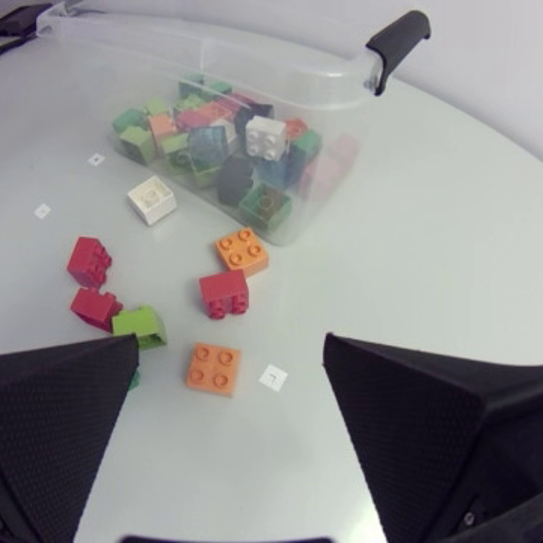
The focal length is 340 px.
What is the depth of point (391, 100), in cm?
39.8
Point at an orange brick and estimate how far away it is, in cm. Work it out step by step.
Location: (211, 370)
Opposite edges: (189, 365), (237, 373)
Apparent span = sqrt((237 - 189)^2 + (373 - 365)^2) = 49 px
Actual span ≈ 3.2 cm
Depth = focal length * actual span / apparent span = 340 * 3.2 / 49 = 22.2 cm
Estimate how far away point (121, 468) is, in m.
0.199
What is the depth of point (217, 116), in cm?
19.4
